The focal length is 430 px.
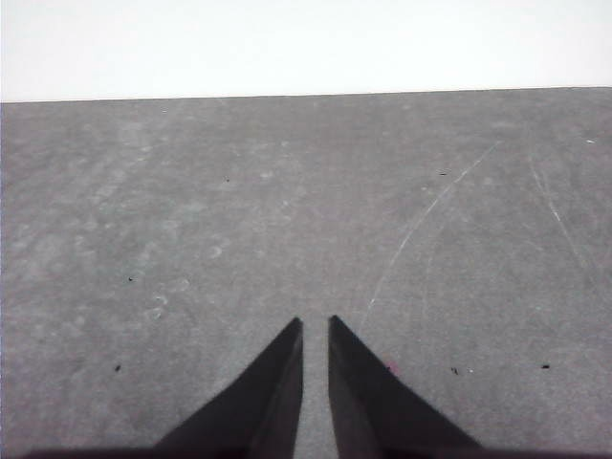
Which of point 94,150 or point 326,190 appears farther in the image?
point 94,150

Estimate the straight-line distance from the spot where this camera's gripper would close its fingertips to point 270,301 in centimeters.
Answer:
18.1

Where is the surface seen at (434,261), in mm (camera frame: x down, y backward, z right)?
(26, -332, 93)

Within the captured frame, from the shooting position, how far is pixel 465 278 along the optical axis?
31.4 centimetres

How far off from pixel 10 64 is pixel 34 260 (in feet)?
1.539

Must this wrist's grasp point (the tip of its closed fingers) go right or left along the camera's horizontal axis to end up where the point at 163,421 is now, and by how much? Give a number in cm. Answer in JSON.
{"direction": "left", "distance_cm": 7.9}

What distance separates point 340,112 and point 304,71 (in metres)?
0.097

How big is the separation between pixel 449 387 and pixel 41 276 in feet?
0.977

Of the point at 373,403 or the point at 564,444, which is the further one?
the point at 564,444

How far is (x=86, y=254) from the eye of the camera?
349 millimetres

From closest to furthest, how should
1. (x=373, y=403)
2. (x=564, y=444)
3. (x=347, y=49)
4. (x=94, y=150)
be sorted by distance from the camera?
(x=373, y=403) → (x=564, y=444) → (x=94, y=150) → (x=347, y=49)

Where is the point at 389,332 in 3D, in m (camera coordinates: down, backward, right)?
(0.066, -0.274, 0.048)

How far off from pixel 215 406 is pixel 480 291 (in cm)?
26.3

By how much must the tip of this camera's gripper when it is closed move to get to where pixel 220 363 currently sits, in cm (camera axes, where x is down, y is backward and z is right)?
(5.1, -13.4, -5.6)

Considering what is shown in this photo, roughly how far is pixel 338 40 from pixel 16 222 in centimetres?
47.4

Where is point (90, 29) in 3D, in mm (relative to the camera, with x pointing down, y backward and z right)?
(-285, -619, -320)

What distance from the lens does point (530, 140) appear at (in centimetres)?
52.2

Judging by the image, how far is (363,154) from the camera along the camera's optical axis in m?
0.499

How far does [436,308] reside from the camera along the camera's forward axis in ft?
0.953

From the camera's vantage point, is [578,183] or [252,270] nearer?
[252,270]

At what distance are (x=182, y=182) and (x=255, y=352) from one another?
24.7cm

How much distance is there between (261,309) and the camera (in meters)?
0.294

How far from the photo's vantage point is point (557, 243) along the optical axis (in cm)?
34.8

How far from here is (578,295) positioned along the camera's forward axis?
29.9cm

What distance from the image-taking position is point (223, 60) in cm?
64.8

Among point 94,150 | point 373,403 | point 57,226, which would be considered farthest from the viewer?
point 94,150

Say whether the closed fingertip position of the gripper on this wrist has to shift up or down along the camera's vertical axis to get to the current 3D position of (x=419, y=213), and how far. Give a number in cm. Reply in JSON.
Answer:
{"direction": "up", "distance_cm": 4.3}
